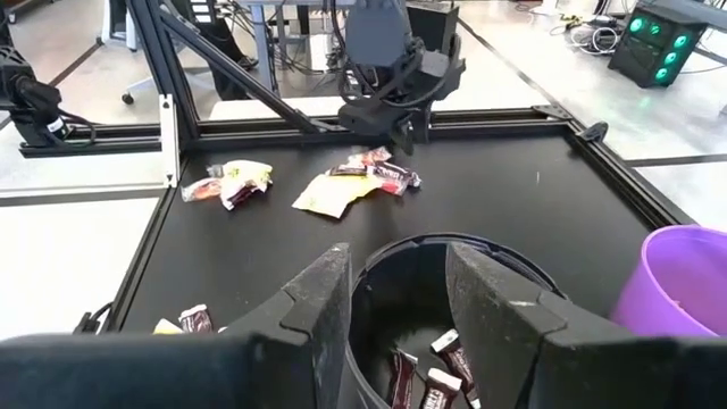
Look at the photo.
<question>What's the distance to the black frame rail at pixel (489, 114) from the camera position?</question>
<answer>75.8 centimetres</answer>
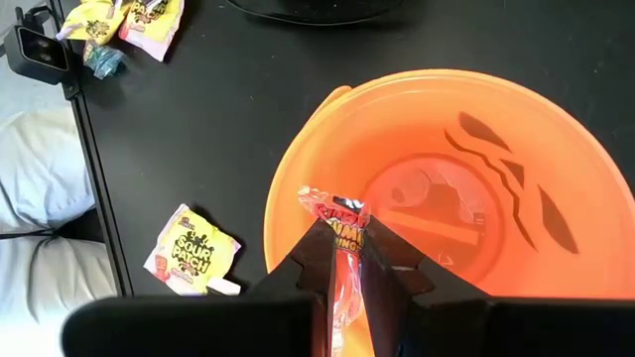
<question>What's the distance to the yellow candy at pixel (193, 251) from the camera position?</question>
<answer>28.9 centimetres</answer>
